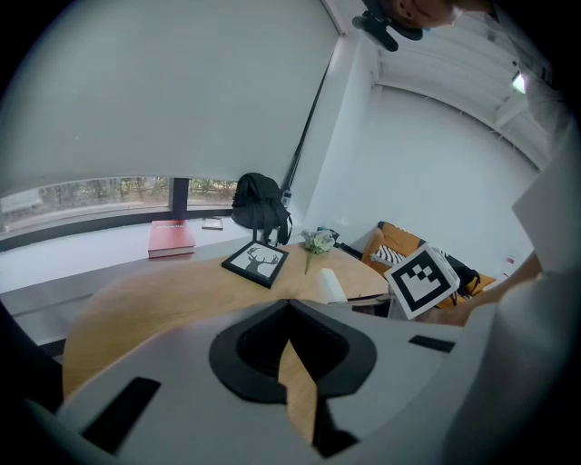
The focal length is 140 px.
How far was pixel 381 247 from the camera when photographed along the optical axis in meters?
1.351

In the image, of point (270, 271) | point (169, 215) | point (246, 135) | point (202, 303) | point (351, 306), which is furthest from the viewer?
point (246, 135)

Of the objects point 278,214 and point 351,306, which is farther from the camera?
point 278,214

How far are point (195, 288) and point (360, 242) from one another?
6.788 feet

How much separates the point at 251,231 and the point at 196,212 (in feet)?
1.099

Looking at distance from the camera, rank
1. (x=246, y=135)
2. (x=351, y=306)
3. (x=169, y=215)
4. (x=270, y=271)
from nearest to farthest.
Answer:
(x=351, y=306) → (x=270, y=271) → (x=169, y=215) → (x=246, y=135)

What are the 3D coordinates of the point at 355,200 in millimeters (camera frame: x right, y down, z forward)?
(988, -505, 1807)

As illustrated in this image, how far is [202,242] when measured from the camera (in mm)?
524

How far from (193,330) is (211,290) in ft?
0.837

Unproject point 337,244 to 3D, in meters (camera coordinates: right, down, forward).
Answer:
(0.778, 0.144, 2.019)

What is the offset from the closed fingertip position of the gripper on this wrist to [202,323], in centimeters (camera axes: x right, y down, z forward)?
(-5.7, -0.2, -4.6)

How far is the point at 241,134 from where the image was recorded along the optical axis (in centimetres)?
63.3

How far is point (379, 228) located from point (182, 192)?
1.981 m

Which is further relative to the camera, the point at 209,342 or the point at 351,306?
the point at 351,306

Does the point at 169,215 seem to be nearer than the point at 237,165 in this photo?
Yes

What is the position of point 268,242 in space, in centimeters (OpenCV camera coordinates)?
(-11.3, 4.7, 84.1)

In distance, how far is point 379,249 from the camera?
1263 millimetres

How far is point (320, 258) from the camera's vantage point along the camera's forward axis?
573 millimetres

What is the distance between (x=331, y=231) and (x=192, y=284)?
1.697m

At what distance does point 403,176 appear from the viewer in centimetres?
139.5

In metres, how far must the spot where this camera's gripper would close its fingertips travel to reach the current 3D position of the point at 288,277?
0.297

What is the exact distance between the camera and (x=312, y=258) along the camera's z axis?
0.553 m

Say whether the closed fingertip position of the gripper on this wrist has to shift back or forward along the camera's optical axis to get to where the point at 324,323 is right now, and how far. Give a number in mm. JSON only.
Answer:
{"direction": "back", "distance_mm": 42}

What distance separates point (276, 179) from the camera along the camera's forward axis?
1.075 m

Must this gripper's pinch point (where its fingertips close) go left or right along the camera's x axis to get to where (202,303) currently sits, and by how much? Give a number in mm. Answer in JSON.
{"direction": "left", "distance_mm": 176}

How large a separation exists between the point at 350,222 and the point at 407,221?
0.785 metres

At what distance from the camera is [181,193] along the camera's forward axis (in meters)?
0.550
